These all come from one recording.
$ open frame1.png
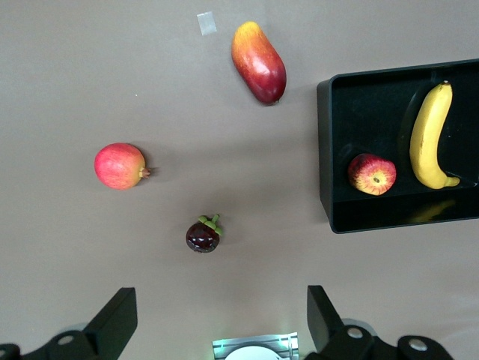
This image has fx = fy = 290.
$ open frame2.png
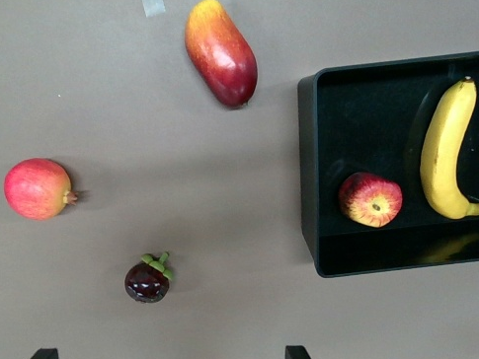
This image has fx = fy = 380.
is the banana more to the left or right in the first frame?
right
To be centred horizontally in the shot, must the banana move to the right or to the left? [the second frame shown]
left
